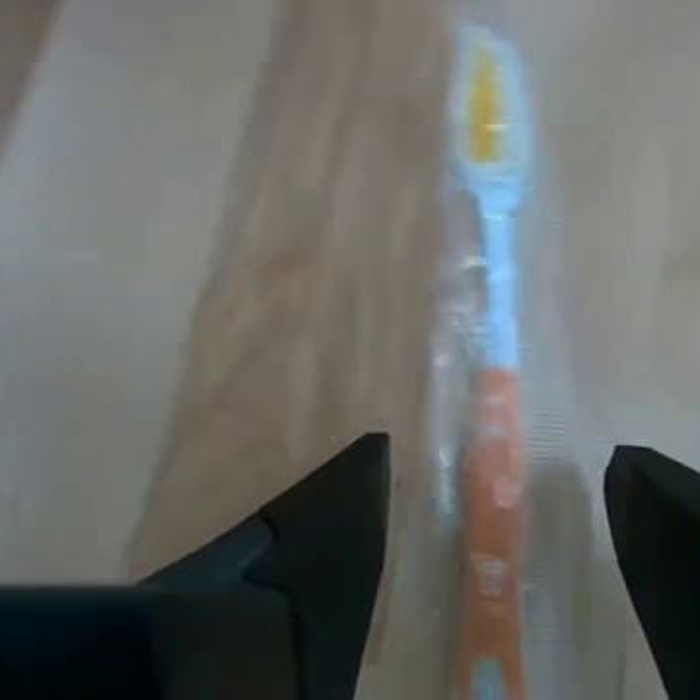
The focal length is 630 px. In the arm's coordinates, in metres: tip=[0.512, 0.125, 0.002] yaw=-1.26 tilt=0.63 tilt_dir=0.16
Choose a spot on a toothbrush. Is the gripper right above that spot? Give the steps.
Toothbrush: at (489, 96)
Where the gripper would land: (490, 463)
Offset right in the image ≈ 0.001 m
Offset up in the image ≈ 0.078 m
Image right, in the arm's axes = (cos(yaw), sin(yaw)) = (cos(-1.26), sin(-1.26)) = (0.306, -0.952)
Image up, in the arm's axes = (-sin(yaw), cos(yaw)) = (0.952, 0.306)
Move = offset right × image right + offset up × image up = 0.001 × (0.306, -0.952) + 0.078 × (0.952, 0.306) = (0.075, 0.023) m
New position = tip + move = (0.512, 0.125) + (0.075, 0.023) = (0.587, 0.148) m
Length of the move = √(0.075² + 0.023²) = 0.078 m
Lined up (within 0.02 m)? 0.078 ≥ 0.02, so no
